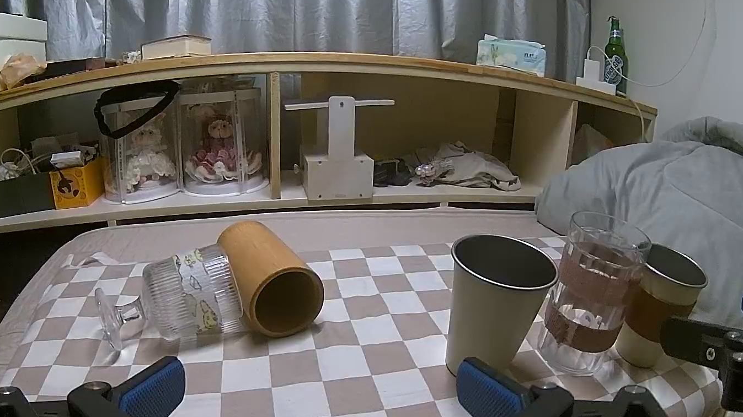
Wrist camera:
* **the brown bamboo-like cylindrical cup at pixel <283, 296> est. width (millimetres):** 62
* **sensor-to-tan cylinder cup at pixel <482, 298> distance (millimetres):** 268
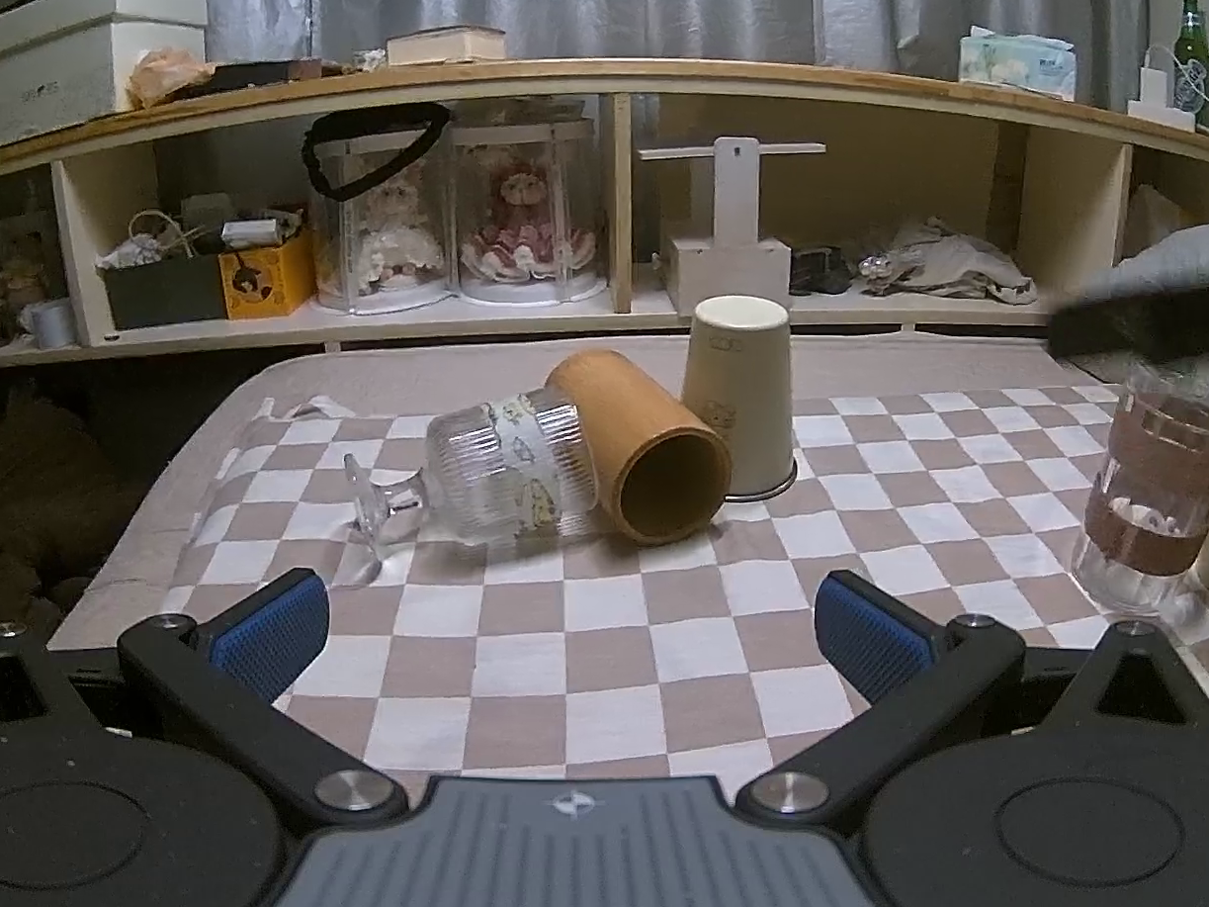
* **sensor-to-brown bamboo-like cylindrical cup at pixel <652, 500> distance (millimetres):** 406
